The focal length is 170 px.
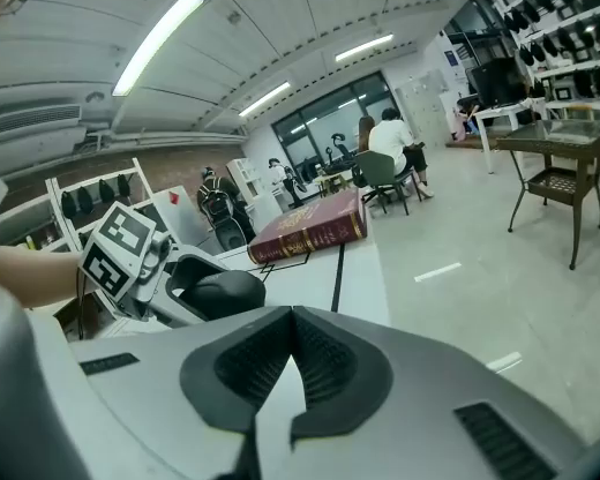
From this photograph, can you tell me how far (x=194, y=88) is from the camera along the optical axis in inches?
73.08

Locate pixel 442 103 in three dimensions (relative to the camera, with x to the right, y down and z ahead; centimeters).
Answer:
(358.4, -325.3, 278.6)

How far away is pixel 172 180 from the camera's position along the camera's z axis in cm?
251.3

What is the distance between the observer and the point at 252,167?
4.363 metres

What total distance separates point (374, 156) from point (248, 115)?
3814mm

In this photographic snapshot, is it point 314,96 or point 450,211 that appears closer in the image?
point 450,211

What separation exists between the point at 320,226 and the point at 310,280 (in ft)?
0.266

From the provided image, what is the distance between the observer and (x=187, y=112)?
237.5 cm

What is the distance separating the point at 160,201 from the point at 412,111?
5334 mm

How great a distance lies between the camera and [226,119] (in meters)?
3.333

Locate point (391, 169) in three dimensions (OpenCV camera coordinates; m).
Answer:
(0.902, -0.675, 1.495)

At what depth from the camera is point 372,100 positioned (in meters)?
3.369

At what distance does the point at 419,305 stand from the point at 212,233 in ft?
8.334

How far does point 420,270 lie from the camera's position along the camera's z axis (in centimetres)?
110.3

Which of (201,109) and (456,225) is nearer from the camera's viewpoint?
(456,225)

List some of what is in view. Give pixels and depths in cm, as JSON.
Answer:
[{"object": "case", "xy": [216, 293], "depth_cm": 19.0}]

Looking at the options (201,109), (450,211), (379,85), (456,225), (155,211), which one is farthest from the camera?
(379,85)

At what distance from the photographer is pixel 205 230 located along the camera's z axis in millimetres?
2283
